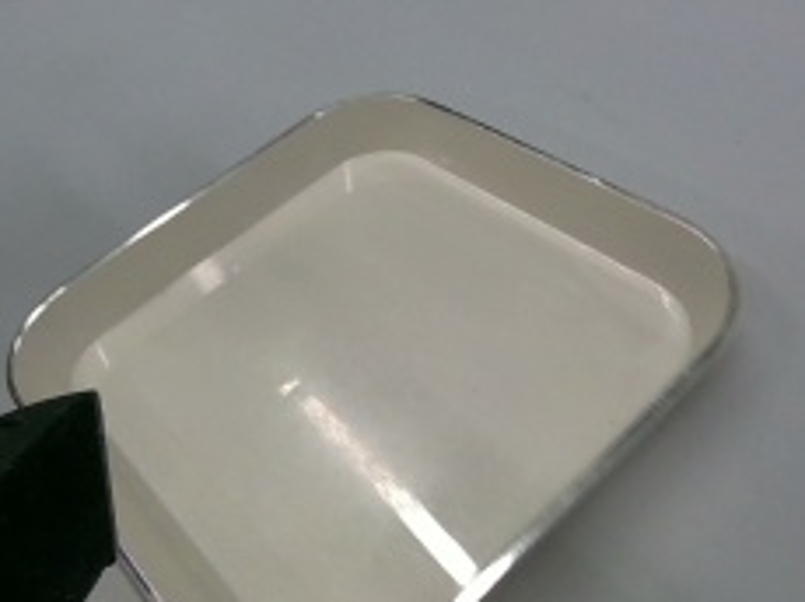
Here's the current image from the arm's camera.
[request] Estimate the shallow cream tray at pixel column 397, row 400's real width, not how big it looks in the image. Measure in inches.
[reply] about 6.1 in
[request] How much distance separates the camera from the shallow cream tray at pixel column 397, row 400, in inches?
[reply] about 7.5 in
